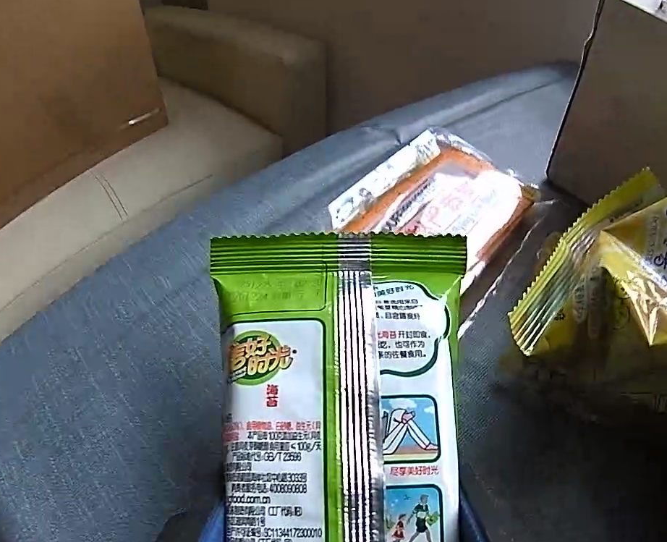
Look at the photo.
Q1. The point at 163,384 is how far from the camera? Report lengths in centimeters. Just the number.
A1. 15.3

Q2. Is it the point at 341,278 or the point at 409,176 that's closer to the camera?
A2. point at 341,278

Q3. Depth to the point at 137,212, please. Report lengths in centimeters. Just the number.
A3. 63.0

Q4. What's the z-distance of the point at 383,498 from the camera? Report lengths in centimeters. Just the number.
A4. 9.0

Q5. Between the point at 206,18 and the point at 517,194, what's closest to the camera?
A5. point at 517,194

